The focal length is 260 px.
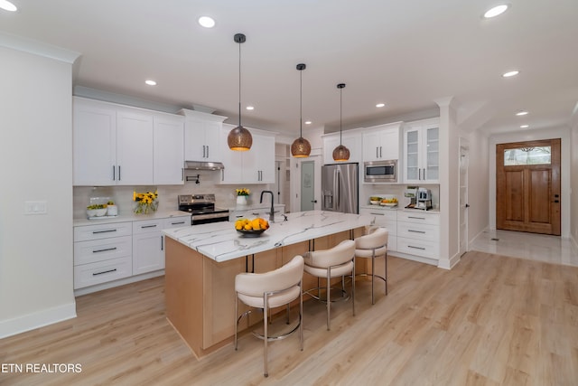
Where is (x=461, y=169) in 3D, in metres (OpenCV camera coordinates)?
(3.30, -0.45, 5.00)

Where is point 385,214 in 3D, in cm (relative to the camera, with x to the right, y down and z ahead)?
(186, 42, 507)

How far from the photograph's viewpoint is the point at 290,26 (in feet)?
7.30

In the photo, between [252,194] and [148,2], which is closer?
[148,2]

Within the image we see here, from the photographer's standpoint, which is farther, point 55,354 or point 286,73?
point 286,73

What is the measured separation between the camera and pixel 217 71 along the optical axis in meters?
3.12

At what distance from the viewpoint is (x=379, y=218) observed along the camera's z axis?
5.14 m

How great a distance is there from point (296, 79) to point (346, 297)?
2.78 m

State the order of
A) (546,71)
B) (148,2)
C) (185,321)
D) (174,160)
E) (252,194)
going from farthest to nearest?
1. (252,194)
2. (174,160)
3. (546,71)
4. (185,321)
5. (148,2)

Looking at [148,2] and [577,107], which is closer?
[148,2]

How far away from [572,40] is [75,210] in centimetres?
592

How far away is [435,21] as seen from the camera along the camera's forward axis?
213 centimetres

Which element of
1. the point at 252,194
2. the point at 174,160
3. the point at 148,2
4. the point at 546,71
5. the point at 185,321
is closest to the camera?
the point at 148,2

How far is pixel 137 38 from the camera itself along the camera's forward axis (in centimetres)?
241

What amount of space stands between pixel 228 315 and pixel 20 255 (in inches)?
82.1

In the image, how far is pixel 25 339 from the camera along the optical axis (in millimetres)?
2365

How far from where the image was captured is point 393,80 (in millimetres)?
3387

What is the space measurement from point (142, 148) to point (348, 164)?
3842mm

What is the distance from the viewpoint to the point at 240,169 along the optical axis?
518cm

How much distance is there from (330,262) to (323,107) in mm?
2962

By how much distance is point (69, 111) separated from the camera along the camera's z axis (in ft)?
8.95

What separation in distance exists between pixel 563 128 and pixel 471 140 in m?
2.62

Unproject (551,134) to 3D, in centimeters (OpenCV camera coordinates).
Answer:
(641, -143, 641)
